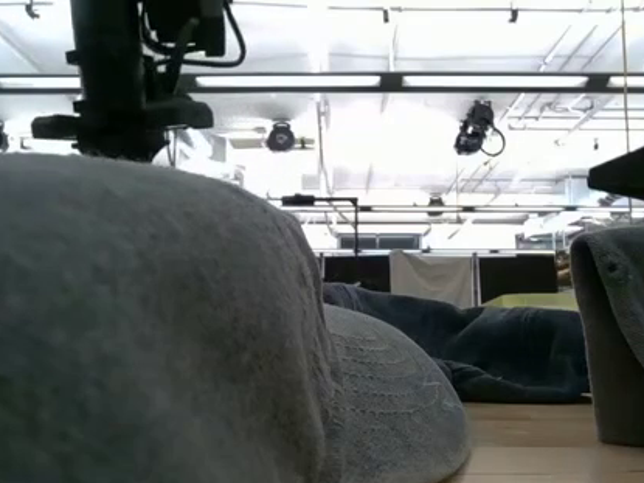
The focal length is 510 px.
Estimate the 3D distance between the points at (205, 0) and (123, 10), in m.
0.070
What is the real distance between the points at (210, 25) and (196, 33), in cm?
1.5
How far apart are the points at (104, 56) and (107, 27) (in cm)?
2.5
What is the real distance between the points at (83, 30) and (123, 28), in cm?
3.3
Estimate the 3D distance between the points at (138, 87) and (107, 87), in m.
0.027
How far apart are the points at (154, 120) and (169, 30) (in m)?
0.100
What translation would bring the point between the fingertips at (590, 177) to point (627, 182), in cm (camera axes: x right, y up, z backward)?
1.6, -1.0, 3.0
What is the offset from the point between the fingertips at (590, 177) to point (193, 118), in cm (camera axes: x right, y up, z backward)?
-34.5, 4.5, 2.2
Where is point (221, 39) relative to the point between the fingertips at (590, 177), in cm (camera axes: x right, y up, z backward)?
-33.2, 13.4, -2.6
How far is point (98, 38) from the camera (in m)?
0.431
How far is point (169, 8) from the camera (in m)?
0.440
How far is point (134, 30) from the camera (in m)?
0.446
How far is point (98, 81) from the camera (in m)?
0.438
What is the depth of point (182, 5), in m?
0.441
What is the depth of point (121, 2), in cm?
43.4
